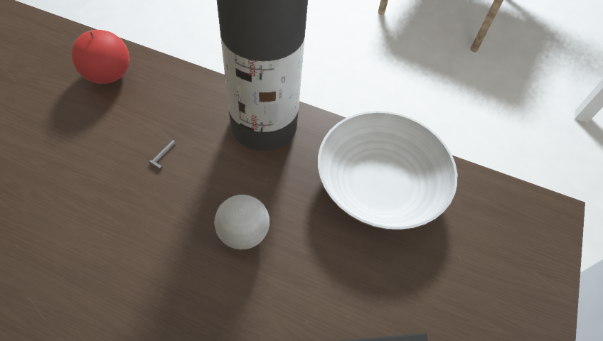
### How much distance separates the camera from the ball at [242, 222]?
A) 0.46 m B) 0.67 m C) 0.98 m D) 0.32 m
A) 0.46 m

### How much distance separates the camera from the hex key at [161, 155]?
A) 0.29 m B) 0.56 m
B) 0.56 m

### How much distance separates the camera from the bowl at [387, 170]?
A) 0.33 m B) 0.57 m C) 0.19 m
B) 0.57 m

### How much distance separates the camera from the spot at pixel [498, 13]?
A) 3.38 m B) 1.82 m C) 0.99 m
B) 1.82 m

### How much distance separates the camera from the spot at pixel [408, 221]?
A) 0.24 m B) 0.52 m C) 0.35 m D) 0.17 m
B) 0.52 m

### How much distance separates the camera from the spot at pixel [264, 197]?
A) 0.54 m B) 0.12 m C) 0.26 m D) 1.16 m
A) 0.54 m

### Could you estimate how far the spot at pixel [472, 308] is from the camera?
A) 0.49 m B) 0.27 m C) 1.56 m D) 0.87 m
A) 0.49 m

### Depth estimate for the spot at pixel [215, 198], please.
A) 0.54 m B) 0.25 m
A) 0.54 m

